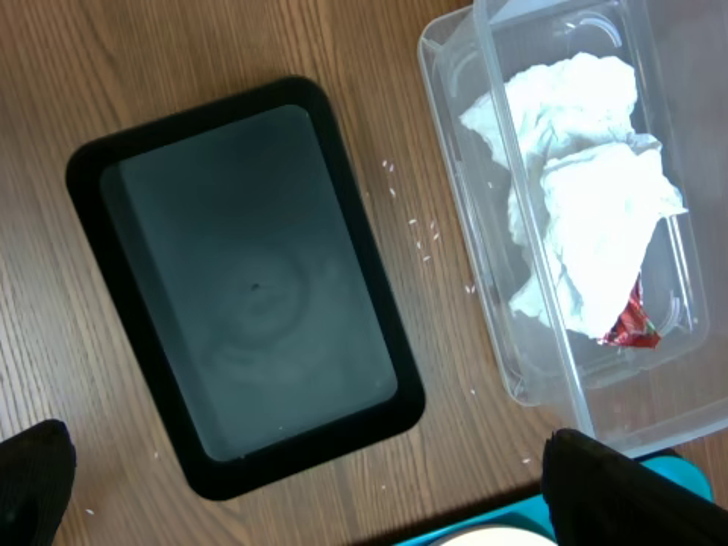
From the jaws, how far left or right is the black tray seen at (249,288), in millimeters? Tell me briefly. Just about 48 millimeters left.
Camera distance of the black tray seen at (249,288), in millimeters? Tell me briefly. About 387 millimeters from the camera.
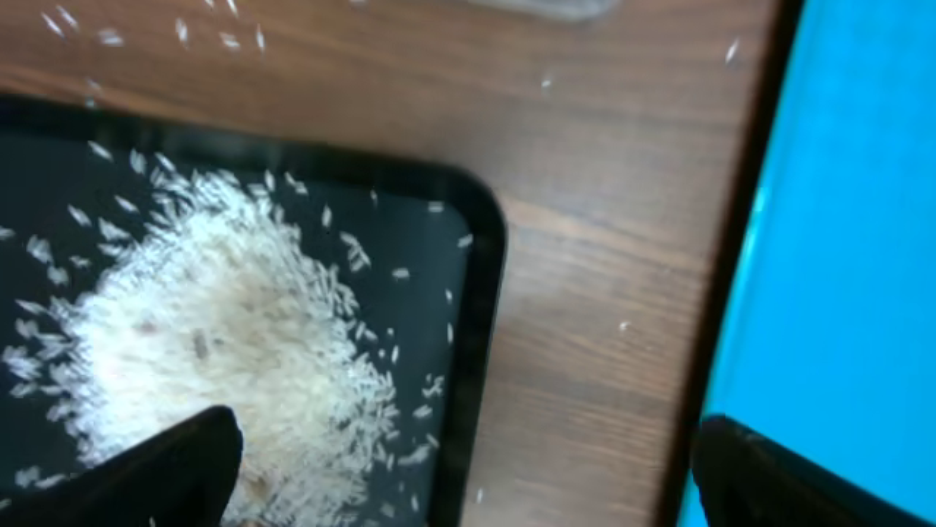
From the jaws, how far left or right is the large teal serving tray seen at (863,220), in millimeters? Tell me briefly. Just about 177 millimeters right.
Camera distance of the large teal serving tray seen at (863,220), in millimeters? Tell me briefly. About 210 millimeters from the camera.
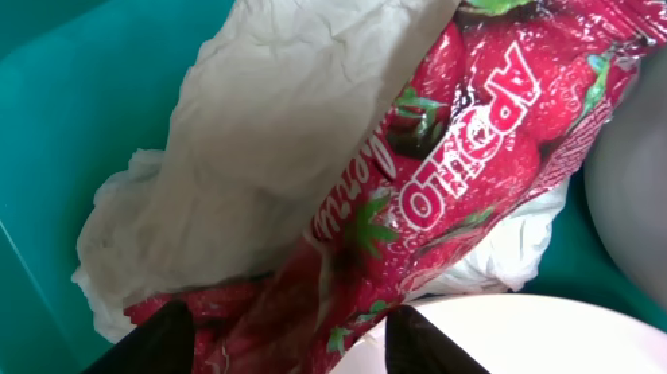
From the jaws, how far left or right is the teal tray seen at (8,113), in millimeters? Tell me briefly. Just about 84 millimeters left.
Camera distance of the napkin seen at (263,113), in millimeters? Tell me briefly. About 97 millimeters from the camera.
